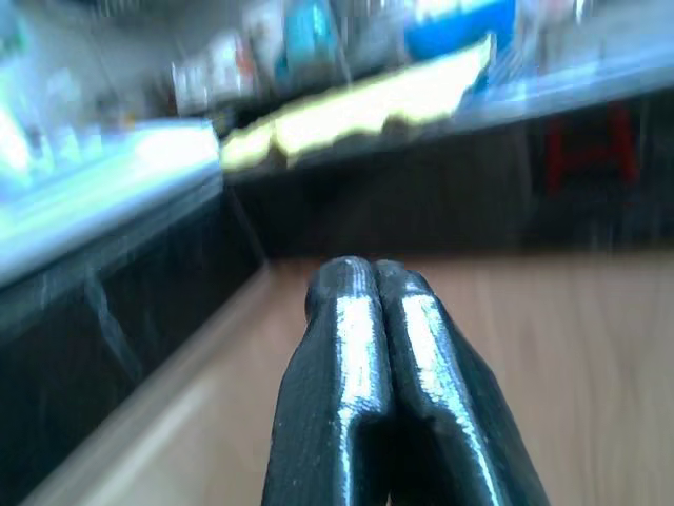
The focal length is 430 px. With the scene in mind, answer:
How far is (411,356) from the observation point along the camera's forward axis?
63mm

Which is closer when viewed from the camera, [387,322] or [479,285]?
[387,322]

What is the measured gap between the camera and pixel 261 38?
30.97 inches

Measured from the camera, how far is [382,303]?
7.6cm

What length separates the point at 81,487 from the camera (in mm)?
267

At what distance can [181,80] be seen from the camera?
0.80m

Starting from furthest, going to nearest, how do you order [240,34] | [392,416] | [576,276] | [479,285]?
[240,34]
[479,285]
[576,276]
[392,416]

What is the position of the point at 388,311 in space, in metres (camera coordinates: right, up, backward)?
(0.008, -0.010, -0.073)

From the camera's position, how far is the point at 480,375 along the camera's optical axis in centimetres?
6.4

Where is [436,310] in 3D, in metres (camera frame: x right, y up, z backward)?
(0.016, -0.010, -0.072)

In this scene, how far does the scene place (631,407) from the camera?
1.037 ft

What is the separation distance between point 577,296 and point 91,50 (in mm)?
984

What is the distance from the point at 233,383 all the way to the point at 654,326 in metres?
0.31

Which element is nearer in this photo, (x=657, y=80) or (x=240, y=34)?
(x=657, y=80)

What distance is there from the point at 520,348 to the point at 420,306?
0.30 metres

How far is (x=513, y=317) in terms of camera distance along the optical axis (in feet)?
1.06

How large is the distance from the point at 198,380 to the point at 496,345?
0.786 ft

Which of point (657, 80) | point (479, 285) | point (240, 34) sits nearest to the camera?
point (657, 80)

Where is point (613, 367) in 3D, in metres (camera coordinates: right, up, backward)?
(0.197, -0.084, -0.305)

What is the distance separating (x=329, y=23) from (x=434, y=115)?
0.45m

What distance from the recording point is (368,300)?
0.07 metres

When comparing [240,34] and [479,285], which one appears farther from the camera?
[240,34]
